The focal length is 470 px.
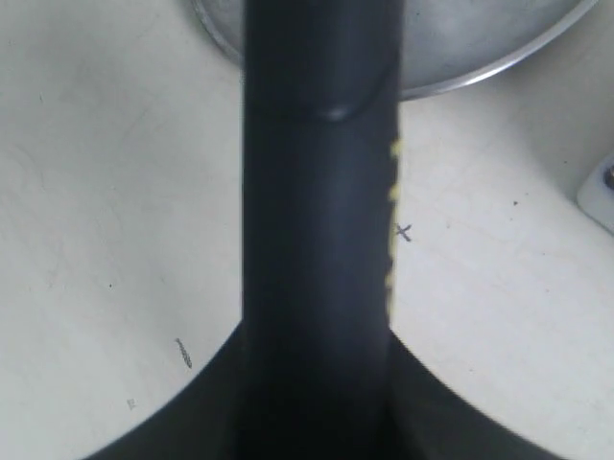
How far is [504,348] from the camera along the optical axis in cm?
17.0

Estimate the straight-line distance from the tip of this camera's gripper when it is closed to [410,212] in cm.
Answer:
8.8

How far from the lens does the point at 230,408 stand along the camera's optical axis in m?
0.074

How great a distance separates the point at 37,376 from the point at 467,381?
191 mm

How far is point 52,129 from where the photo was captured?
0.834 feet

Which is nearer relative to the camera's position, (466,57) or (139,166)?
(466,57)

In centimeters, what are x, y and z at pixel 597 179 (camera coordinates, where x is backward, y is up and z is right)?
(-15.4, 1.0, 9.4)

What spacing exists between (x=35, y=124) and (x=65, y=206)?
55 mm

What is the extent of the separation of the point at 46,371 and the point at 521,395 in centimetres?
20.3

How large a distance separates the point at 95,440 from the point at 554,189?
0.215 m

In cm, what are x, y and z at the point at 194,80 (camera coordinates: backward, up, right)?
(-23.5, 6.4, -5.5)

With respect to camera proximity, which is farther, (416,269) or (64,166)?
(64,166)

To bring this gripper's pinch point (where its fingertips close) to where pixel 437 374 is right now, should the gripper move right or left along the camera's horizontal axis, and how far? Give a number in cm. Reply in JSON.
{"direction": "right", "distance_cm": 4.7}

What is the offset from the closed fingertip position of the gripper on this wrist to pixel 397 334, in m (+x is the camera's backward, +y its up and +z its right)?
(-0.061, -0.014, 0.034)

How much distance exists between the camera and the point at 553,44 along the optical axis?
19.2 cm

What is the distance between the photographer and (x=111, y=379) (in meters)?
0.211

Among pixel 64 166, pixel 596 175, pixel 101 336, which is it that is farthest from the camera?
pixel 64 166

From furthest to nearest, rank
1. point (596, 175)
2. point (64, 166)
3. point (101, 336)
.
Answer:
point (64, 166) → point (101, 336) → point (596, 175)

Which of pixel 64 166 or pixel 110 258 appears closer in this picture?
pixel 110 258

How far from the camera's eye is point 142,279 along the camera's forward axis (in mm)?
218

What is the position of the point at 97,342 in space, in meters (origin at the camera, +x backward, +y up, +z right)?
(-0.217, -0.060, -0.095)

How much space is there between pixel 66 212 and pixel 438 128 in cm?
18.4

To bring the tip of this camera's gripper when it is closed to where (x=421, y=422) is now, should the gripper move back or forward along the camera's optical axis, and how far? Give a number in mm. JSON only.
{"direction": "back", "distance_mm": 50}

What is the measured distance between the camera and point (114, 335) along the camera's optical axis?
216 millimetres

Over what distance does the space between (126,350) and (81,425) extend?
0.123 ft

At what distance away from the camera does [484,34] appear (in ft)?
0.662

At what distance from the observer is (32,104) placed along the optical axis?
26.3cm
